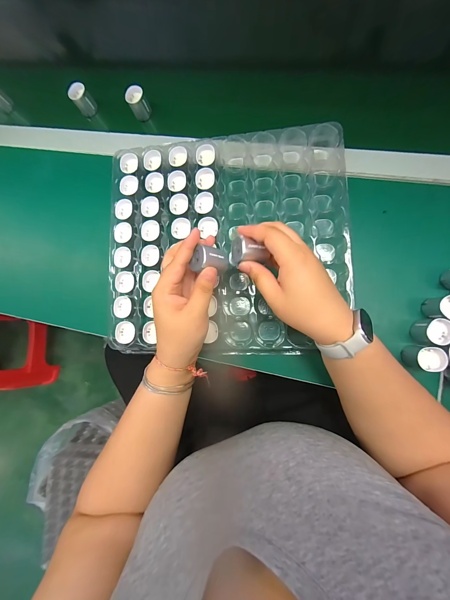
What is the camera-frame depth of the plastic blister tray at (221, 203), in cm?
35.3
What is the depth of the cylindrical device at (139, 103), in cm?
40.8
